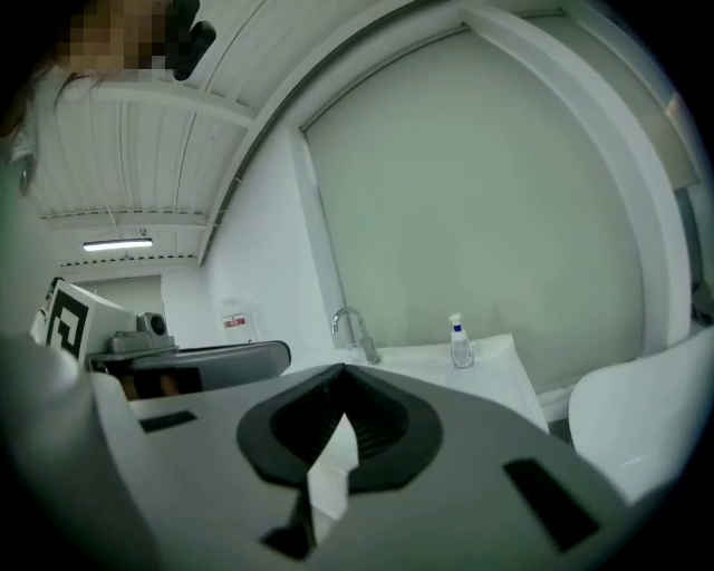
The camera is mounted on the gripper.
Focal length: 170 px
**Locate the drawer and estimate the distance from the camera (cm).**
This photo doesn't show any drawer.

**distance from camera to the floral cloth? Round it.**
This photo doesn't show any floral cloth.

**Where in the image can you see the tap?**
(370, 350)

